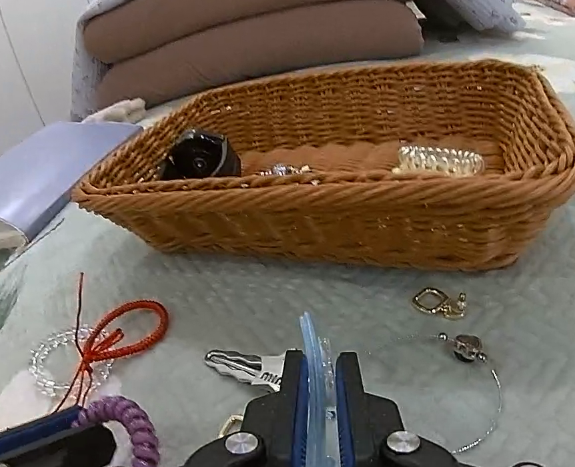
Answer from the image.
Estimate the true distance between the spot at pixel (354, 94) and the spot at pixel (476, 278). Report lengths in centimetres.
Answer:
It comes to 18 cm.
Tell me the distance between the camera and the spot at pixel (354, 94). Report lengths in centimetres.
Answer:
Looks like 31 cm.
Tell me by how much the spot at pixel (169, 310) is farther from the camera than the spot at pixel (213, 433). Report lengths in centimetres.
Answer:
That's about 7 cm.
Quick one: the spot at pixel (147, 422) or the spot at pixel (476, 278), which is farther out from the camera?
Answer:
I think the spot at pixel (476, 278).
